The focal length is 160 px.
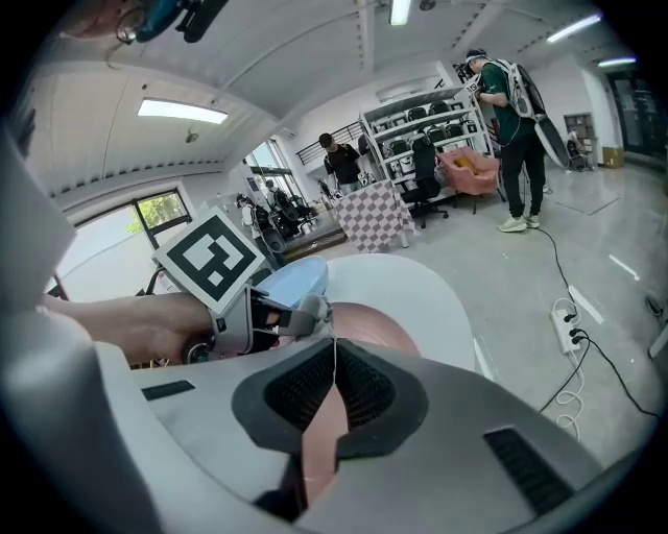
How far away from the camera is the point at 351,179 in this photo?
2.02m

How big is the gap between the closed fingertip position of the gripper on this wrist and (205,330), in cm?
9.0

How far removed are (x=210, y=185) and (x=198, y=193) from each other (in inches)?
15.41

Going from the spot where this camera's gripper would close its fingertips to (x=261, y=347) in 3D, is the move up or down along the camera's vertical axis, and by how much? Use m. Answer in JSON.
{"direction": "down", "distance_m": 0.032}

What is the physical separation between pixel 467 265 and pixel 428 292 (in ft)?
3.89

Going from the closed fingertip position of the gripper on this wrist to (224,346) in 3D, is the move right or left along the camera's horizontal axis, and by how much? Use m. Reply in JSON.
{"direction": "left", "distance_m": 0.078}

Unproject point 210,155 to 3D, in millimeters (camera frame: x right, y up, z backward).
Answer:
(-2602, 2190, -2404)

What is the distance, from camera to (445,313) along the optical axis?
165mm

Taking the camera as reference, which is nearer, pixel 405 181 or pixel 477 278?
pixel 477 278

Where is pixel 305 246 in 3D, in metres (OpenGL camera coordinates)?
(-0.609, 0.291, -3.154)

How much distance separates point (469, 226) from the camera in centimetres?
137.2

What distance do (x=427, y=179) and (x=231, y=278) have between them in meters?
2.14

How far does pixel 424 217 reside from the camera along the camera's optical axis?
2043 mm

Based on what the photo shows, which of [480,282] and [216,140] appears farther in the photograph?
[216,140]

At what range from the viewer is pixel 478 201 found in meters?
1.70

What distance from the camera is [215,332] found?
0.09 metres

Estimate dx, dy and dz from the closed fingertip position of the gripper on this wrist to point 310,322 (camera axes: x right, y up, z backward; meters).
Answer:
(-0.026, -0.030, -0.095)

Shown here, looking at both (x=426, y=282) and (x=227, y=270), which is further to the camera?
(x=426, y=282)

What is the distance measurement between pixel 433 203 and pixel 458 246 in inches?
48.09

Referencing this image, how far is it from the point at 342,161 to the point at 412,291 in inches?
86.05

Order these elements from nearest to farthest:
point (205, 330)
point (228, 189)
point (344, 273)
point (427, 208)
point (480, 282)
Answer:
point (205, 330)
point (344, 273)
point (480, 282)
point (427, 208)
point (228, 189)

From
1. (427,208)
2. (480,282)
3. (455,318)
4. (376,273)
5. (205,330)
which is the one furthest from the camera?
(427,208)

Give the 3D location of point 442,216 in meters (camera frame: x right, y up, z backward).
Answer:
(1.429, 0.598, -1.842)

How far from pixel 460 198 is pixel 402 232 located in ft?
5.06

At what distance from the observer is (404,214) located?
55.88 inches

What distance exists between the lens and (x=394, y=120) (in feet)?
6.09

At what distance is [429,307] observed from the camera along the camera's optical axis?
184 mm
